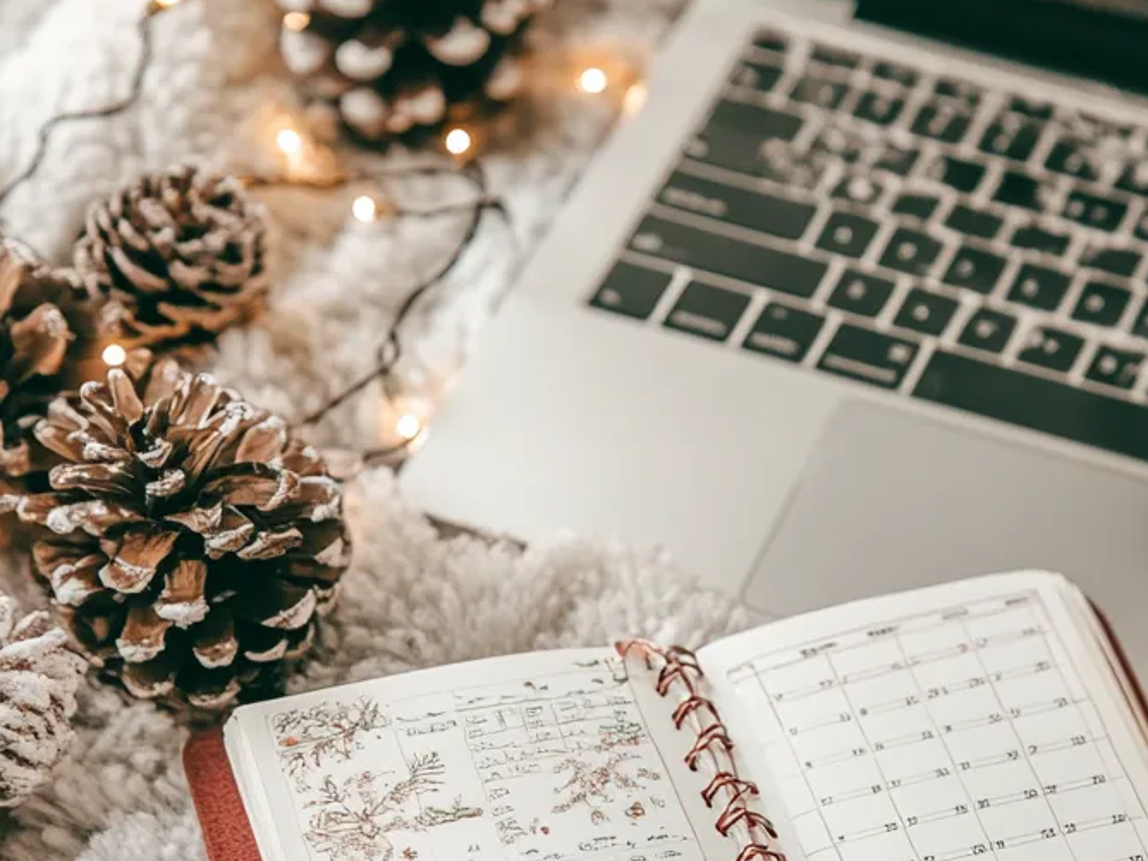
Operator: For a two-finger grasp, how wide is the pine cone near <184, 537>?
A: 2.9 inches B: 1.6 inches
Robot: A: 2.9 inches
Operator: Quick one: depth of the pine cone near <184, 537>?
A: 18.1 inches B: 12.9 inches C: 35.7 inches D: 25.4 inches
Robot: D: 25.4 inches
